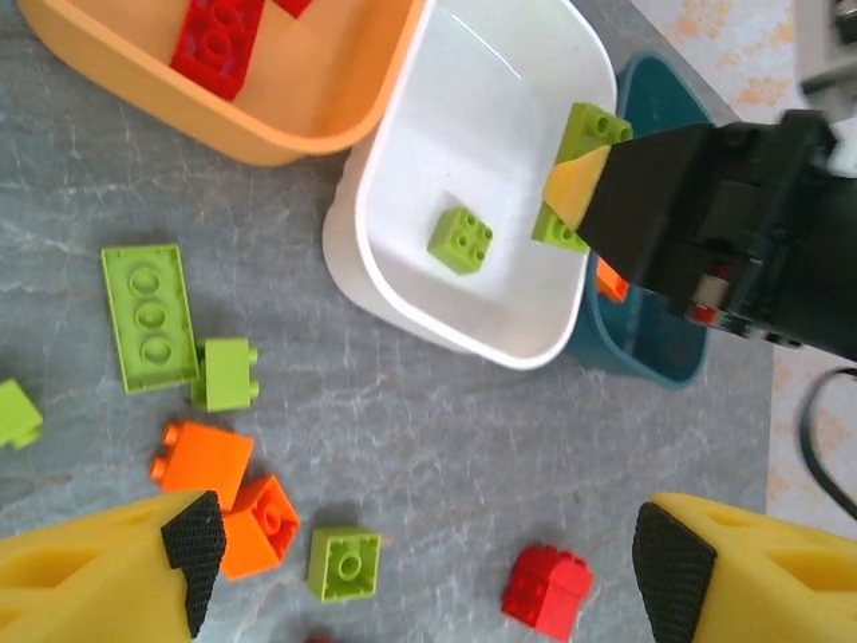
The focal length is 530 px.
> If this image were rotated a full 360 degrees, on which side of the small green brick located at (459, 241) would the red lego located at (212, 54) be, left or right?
left
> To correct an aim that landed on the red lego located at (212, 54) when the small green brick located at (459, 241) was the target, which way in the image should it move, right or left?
right
